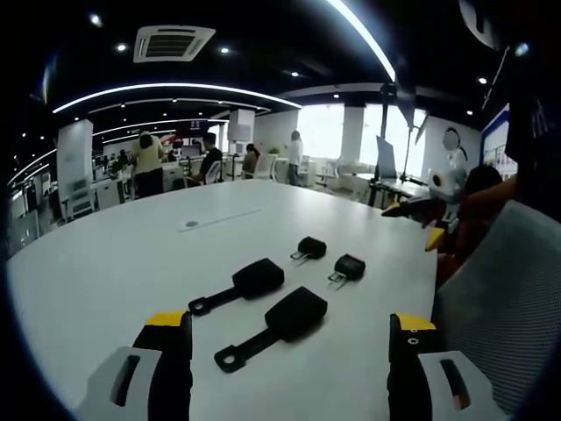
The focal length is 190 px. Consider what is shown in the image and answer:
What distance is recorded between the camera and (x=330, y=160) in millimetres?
4134

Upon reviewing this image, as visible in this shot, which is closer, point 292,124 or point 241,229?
point 241,229

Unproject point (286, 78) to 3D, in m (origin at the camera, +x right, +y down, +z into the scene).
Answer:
(-0.060, -3.234, 3.206)

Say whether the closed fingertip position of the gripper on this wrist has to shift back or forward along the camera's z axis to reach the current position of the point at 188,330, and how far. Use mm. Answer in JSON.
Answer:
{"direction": "back", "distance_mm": 41}

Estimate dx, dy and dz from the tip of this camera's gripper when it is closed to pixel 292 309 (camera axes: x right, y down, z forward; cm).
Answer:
(0.1, 4.9, 10.1)

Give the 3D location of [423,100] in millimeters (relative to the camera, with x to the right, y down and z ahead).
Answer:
(2607, -2382, 2259)

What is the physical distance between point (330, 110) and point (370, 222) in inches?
173.79

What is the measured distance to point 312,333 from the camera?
21.2 cm

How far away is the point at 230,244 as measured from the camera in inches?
16.12

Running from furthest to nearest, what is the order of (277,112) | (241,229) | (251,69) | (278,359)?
(277,112) > (251,69) > (241,229) > (278,359)

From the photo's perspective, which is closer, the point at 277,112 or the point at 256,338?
the point at 256,338

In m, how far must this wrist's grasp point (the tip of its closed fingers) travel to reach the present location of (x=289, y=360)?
0.117

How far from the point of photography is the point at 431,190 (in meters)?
0.283

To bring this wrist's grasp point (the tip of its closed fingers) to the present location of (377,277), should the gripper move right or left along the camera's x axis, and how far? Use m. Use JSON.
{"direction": "right", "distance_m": 0.172}

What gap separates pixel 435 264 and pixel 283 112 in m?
5.584

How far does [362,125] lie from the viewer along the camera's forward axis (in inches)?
136.83

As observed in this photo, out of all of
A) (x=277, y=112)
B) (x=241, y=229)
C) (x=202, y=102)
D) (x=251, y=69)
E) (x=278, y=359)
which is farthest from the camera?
(x=277, y=112)

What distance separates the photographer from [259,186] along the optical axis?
99.8 cm

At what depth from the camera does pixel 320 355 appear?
0.593ft

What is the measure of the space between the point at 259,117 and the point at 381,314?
21.022 ft

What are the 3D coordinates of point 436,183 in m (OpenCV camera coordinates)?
(0.282, -0.076, 0.264)

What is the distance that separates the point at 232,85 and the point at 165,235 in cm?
456.6

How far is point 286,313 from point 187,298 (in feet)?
0.527

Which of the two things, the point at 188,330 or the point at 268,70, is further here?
the point at 268,70

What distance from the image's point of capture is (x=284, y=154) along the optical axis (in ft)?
15.127

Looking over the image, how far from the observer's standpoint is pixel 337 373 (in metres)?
0.156

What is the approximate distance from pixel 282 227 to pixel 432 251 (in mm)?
461
